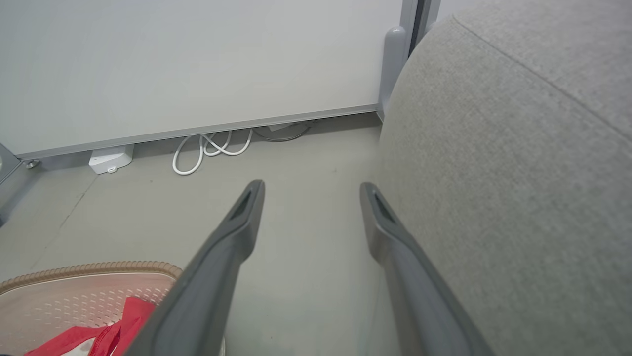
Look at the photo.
(1) distance camera the small white box at 109,159
(in meters) No need to be exact. Answer in JSON.
Solution: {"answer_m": 0.59}
(2) farther from camera: the thin metal strip at 197,131 than the plain pale wall panel at 197,60? Answer in JSON.
Solution: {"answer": true}
(3) Estimate how far from the lens the smooth grey floor at 306,162 is. (in meters) No need to be exact. Answer in JSON.
Solution: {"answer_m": 0.57}
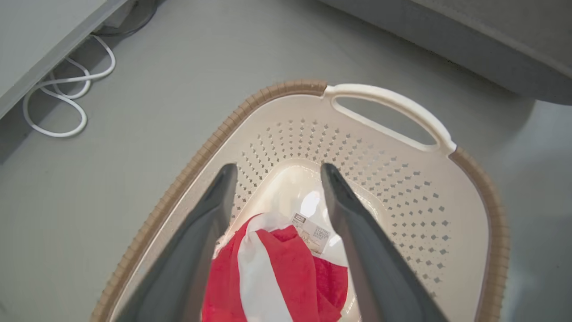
(4) distance camera the basket at 277,89
(in meters) No need to be exact. Answer in JSON.
Solution: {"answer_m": 0.20}
(5) farther from camera: the striped garment at 268,273 than point 131,74? Answer in JSON.
Solution: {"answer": false}
(6) Estimate how far from the lens point 465,93 is. (in meters) No need to be exact. Answer in JSON.
Solution: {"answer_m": 0.36}
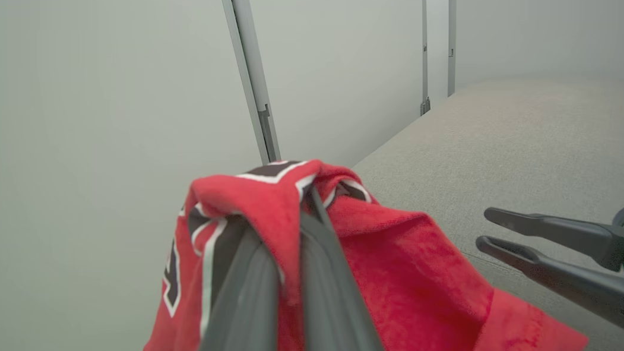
(7) distance camera point 160,221
(in meters) No need to be exact. Answer in JSON.
Solution: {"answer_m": 0.58}
(8) farther from camera: point 520,150 than point 426,97? Answer in JSON.
Solution: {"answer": false}
(9) Estimate how far from the lens point 44,329 is. (in meters) No need to be exact. Answer in JSON.
Solution: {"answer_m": 0.45}
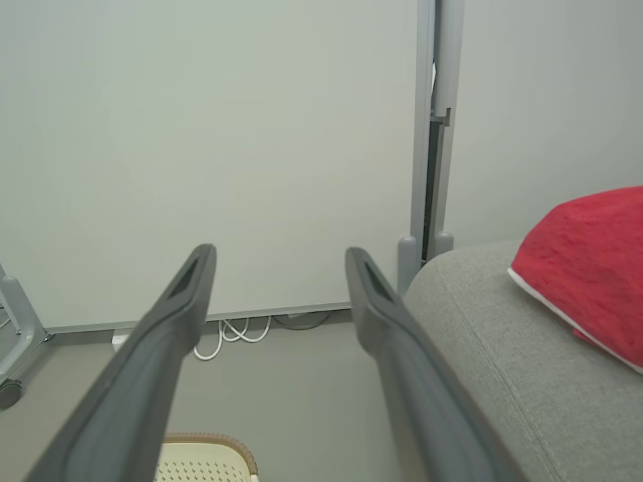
(10) distance camera the seat at 501,375
(in meters) No need to be exact. Answer in JSON.
Solution: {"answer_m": 0.29}
(11) farther from camera: point 155,208 than point 554,427? Answer in JSON.
Solution: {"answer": true}
(12) Estimate how far from the lens point 499,51 is. (in meters) No need to be exact. Answer in JSON.
Solution: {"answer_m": 0.59}
